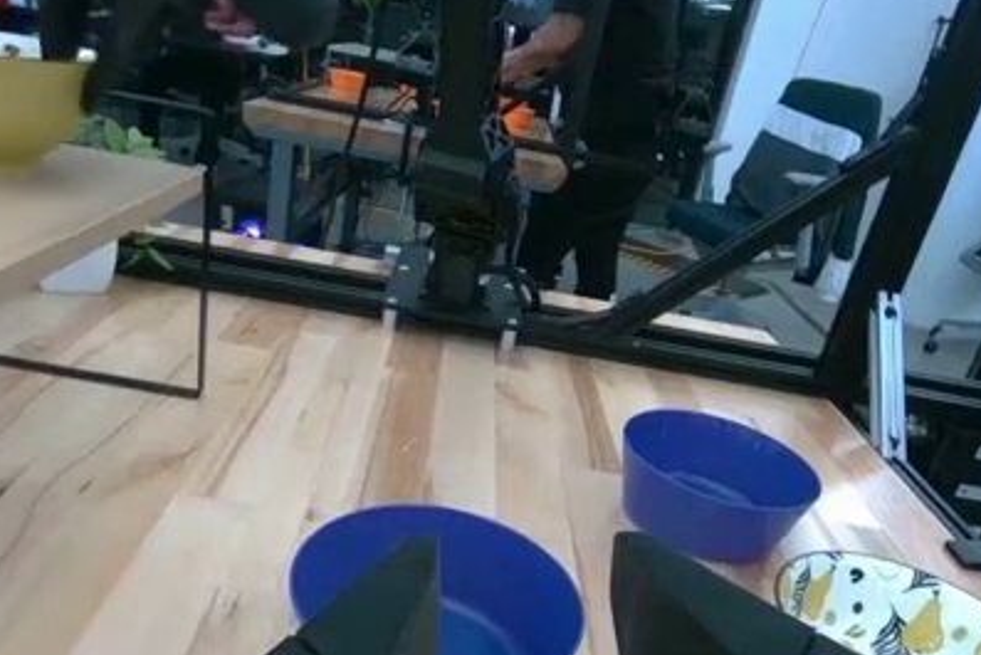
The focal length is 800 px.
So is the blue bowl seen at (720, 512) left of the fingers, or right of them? right
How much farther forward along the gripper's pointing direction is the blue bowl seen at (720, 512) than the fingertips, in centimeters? approximately 31.7 centimeters
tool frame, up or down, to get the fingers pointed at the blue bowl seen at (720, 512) down
